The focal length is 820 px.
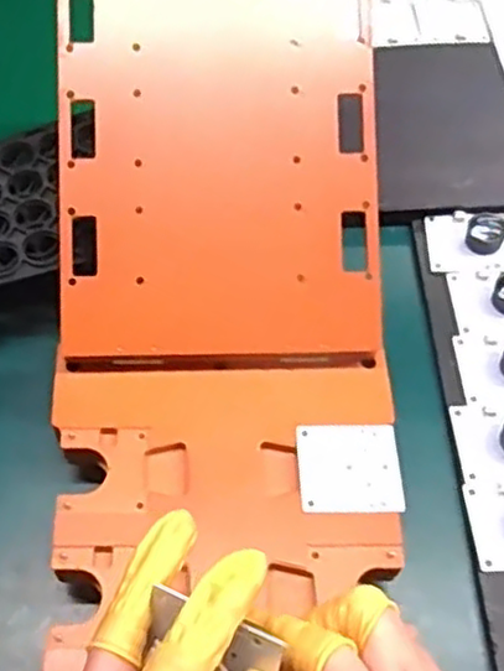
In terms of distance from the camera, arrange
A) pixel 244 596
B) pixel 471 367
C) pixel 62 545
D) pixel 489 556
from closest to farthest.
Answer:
pixel 244 596 < pixel 62 545 < pixel 489 556 < pixel 471 367

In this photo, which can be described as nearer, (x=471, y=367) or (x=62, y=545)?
(x=62, y=545)

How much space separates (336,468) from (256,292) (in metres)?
0.095

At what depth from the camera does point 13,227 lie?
446 mm

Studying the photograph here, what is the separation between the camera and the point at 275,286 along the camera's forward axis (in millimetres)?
414

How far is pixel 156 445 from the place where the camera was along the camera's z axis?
39.8cm

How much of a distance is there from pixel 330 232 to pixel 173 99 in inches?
4.11

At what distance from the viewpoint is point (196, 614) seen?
0.248 m

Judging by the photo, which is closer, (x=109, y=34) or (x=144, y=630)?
(x=144, y=630)

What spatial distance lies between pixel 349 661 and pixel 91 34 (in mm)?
322

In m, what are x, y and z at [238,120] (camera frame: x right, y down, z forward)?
(-0.008, -0.109, 0.420)

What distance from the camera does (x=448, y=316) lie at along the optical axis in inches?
18.92

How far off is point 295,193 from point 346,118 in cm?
4.6

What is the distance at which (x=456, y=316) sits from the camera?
0.480 m

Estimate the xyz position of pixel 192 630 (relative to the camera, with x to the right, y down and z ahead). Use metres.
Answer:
(-0.018, 0.089, 0.245)

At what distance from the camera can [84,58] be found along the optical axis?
41.4cm

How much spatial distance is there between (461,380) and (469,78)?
0.757ft

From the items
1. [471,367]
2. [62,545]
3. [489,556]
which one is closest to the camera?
[62,545]

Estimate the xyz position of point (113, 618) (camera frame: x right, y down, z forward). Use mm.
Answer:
(-46, 93, 264)

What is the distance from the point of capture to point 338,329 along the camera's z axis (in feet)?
1.363

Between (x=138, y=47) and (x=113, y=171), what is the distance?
0.065 m

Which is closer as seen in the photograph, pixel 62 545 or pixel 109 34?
pixel 62 545

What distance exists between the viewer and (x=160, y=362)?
16.29 inches
